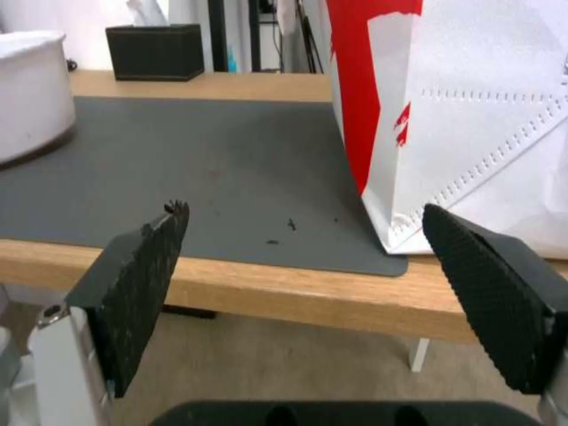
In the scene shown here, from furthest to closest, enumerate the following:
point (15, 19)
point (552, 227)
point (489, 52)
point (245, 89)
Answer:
point (15, 19) > point (245, 89) > point (552, 227) > point (489, 52)

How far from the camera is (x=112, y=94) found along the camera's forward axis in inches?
25.55

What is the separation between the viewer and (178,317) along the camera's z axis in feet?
3.982

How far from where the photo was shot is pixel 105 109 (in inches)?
21.87

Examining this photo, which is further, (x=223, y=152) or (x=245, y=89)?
(x=245, y=89)

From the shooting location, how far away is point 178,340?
1.130 meters

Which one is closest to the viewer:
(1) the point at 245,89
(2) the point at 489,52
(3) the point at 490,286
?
(3) the point at 490,286

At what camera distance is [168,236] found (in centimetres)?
10.5

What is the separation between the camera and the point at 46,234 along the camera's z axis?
264 millimetres

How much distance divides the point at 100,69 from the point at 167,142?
0.652 meters

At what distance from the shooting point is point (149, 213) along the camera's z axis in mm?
285

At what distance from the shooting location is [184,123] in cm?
48.4

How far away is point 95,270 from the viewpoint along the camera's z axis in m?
0.079

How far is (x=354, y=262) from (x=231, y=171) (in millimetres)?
184

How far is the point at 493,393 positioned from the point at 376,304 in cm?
108.2

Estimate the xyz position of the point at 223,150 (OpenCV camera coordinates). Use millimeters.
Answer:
(-86, -62, 398)

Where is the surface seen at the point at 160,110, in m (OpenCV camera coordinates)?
(-0.240, -0.143, 0.544)

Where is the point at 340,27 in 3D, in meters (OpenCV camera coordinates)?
(0.045, -0.115, 0.240)

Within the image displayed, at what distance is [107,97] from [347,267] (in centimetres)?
63.3

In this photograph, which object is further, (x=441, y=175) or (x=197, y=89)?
(x=197, y=89)

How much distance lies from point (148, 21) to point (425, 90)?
77.4cm

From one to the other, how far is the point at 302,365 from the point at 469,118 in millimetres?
979

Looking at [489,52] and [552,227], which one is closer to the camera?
[489,52]
